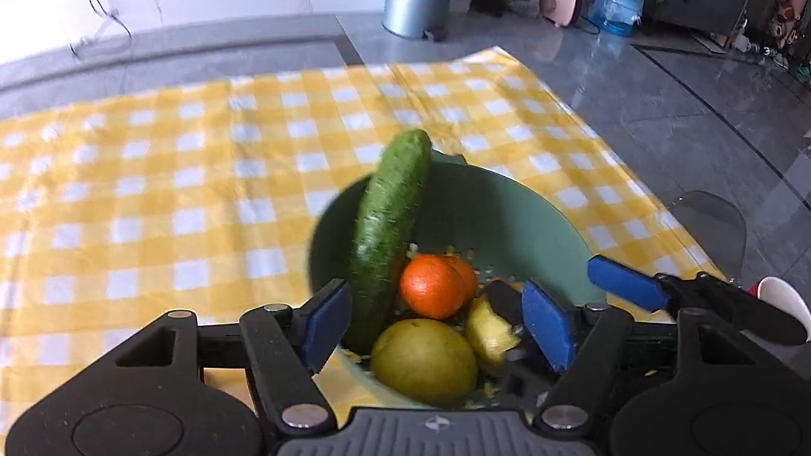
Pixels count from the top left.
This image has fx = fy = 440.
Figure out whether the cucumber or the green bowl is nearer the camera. The cucumber
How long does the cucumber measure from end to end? 6.0 in
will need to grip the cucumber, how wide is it 1.4 in
